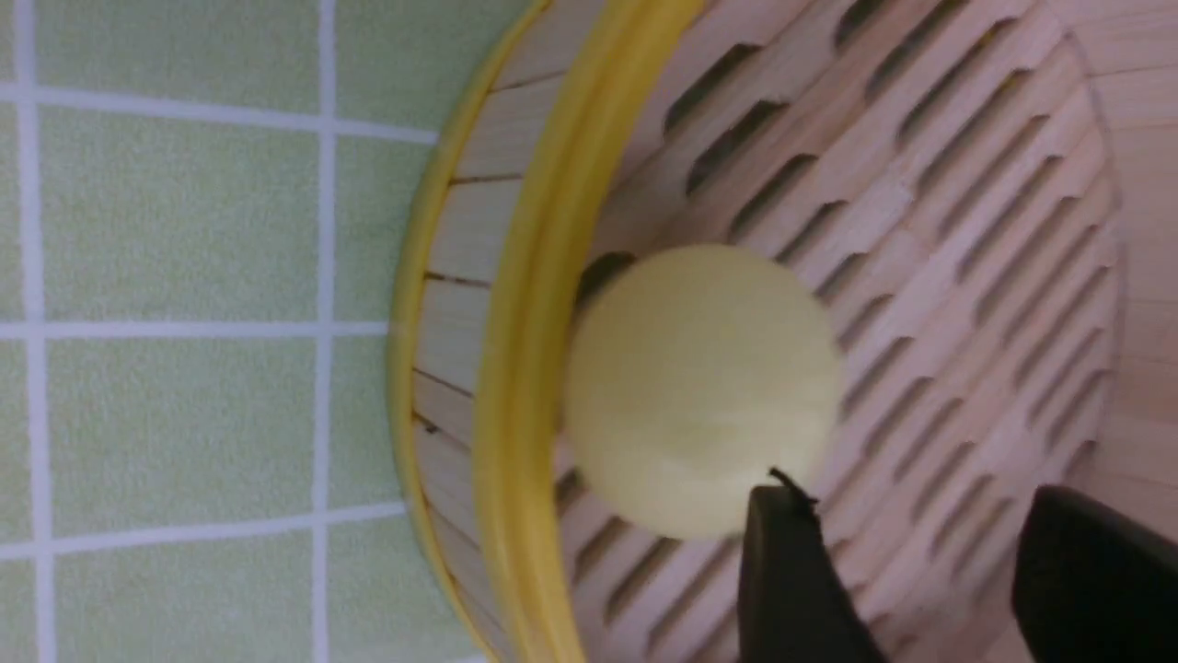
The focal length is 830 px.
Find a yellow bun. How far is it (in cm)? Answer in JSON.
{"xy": [705, 371], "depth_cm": 14.1}
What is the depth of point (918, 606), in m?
0.223
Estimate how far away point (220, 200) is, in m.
0.156
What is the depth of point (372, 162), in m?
0.169
